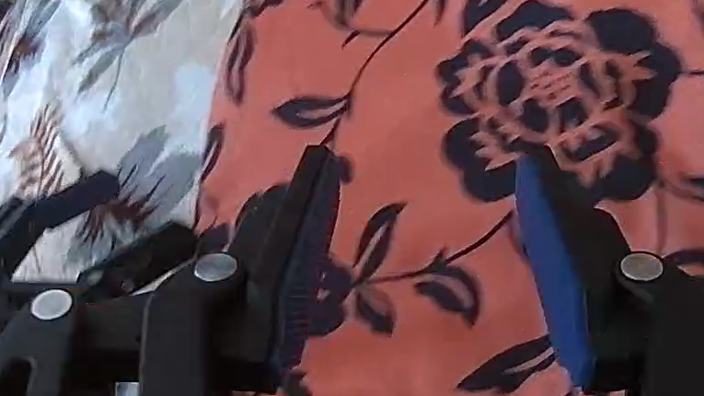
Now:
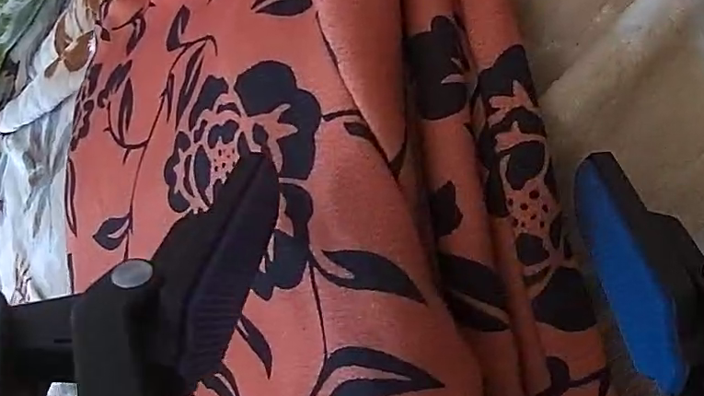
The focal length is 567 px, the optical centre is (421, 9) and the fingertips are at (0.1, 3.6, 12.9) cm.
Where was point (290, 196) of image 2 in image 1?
[637, 128]
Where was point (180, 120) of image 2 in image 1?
[475, 27]
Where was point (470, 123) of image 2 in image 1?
out of view
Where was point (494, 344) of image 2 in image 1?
out of view
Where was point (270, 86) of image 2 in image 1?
[627, 31]
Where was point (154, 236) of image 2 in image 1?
[395, 130]
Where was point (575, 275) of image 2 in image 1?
out of view
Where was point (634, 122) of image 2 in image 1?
out of view
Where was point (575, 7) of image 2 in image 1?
out of view
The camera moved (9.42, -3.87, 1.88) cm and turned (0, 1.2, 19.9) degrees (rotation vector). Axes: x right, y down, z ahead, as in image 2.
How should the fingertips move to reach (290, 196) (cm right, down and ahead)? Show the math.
In image 1: (637, 128)
Lens distortion: noticeable, but triangulation still works here
Without the rotation = (637, 128) rotated by (0, -1.2, -19.9) degrees = (651, 49)
Shift in x = 651 − 290 = 361 px
Pixels from centre = 651 − 421 = 230 px
Depth = (focal length × move right − pixels from centre × move ahead) ÷ shift = (567 × 9.42 − 230 × 1.88) ÷ 361 = (5341.14 − 432.4) ÷ 361 = 4908.74 ÷ 361 = 13.6 cm
Right of the camera ≈ -3.3 cm
Down from the camera ≈ 4.8 cm
Offset = (right, down, depth) − fingertips = (-3.3, 4.8, 13.6) − (0.1, 3.6, 12.9) = (-3.4, 1.2, 0.7) cm
Is that point where the fingertips would close? maybe
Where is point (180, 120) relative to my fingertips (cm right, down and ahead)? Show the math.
In image 1: (475, 27)
Lens distortion: noticeable, but triangulation still works here
Without the rotation = (475, 27) rotated by (0, -1.2, -19.9) degrees = (466, 10)
Shift in x = 466 − 180 = 286 px
Pixels from centre = 466 − 421 = 45 px
Depth = (focal length × move right − pixels from centre × move ahead) ÷ shift = (567 × 9.42 − 45 × 1.88) ÷ 286 = (5341.14 − 84.6) ÷ 286 = 5256.54 ÷ 286 = 18.4 cm
Right of the camera ≈ -8.5 cm
Down from the camera ≈ 3.9 cm
Offset = (right, down, depth) − fingertips = (-8.5, 3.9, 18.4) − (0.1, 3.6, 12.9) = (-8.6, 0.3, 5.5) cm
Is that point where the fingertips would close? no
